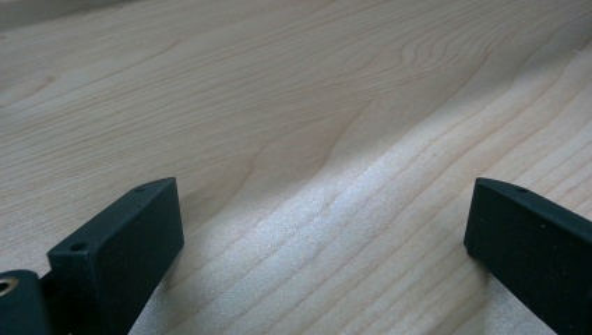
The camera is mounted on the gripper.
How far off is pixel column 384, row 214 from whoever took this picture? -> 110 mm.
What's the distance to pixel column 571, row 16 from the camera position? -> 195 mm.
depth from camera for pixel column 214, row 222 -> 108 mm.
Estimate the camera's range to pixel column 344, row 45. -> 175 mm.
Pixel column 225, row 303 nearer to the lens than pixel column 395, row 115? -> Yep.
Q: distance between pixel column 395, row 115 and pixel column 225, row 303? -> 106 mm.
Is the gap between the camera and pixel column 161, row 226 smaller than 40 mm? -> Nope.
